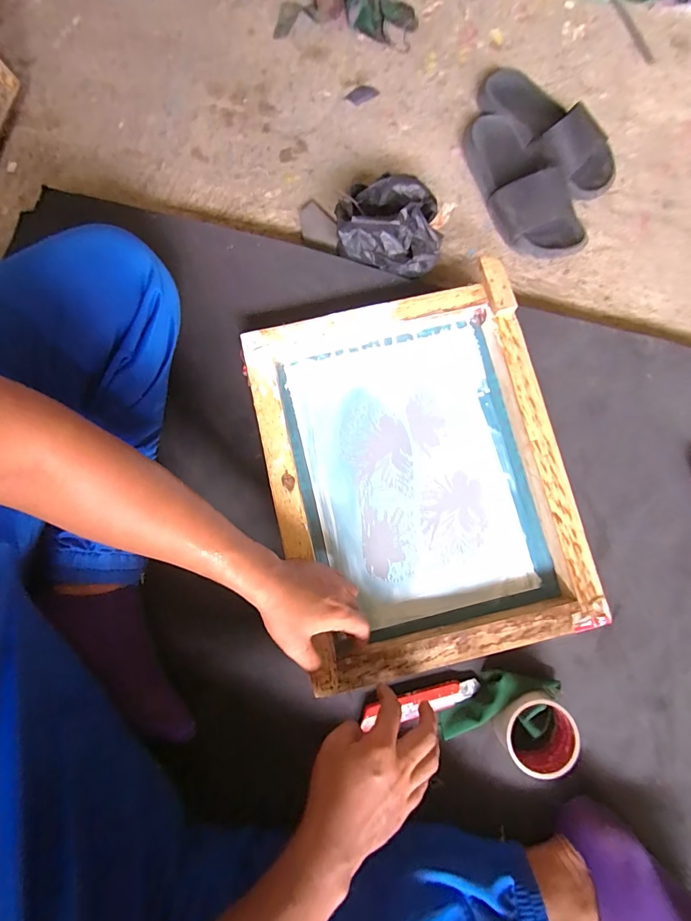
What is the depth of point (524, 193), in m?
0.609
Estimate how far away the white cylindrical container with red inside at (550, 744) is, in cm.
48.5
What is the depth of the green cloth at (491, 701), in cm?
50.0
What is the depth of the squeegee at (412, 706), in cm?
49.5
